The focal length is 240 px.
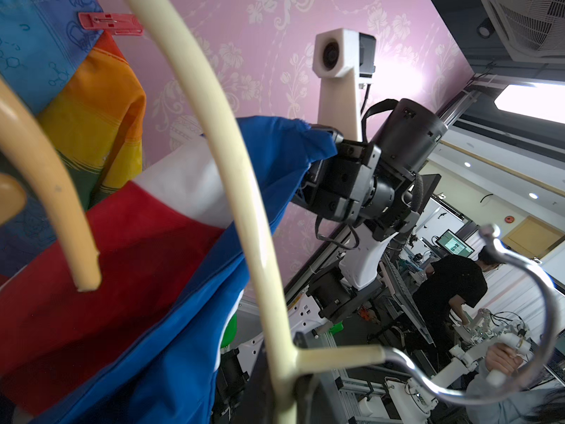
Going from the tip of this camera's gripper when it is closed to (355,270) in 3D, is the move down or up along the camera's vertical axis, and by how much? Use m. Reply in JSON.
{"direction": "down", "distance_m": 0.051}

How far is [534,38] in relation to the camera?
5.987ft

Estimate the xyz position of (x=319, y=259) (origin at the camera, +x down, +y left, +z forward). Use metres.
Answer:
(0.154, -0.129, 0.821)

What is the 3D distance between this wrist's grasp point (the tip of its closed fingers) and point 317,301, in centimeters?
42.3

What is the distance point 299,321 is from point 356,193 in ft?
1.225

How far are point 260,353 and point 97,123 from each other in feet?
0.829

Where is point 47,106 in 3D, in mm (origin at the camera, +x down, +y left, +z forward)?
(-91, 216, 220)

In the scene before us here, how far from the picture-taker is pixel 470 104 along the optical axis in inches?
24.95

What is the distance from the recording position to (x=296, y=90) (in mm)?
561

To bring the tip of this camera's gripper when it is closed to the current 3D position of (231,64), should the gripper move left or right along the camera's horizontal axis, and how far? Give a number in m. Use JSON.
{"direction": "left", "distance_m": 0.111}

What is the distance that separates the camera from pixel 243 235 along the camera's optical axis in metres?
0.053

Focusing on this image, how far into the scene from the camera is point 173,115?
0.536 metres

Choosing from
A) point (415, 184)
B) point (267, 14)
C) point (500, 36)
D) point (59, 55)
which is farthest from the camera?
point (500, 36)

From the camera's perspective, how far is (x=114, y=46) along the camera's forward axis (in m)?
0.221

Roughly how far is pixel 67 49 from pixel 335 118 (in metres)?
0.238

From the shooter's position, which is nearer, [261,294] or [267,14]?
[261,294]

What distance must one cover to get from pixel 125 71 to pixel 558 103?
27.81 inches

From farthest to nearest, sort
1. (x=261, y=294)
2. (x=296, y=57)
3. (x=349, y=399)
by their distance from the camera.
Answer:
(x=349, y=399), (x=296, y=57), (x=261, y=294)

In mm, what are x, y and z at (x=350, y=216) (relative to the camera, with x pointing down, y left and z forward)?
(3, -55, 193)

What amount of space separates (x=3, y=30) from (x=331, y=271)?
0.520 meters

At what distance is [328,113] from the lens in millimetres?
221

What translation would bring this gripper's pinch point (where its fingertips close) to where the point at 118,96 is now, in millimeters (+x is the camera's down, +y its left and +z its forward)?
(-150, 155, 128)

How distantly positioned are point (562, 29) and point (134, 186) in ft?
9.138

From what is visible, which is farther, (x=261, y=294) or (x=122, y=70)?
(x=122, y=70)

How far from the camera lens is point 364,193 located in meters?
0.196

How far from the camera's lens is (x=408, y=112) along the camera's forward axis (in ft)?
0.775
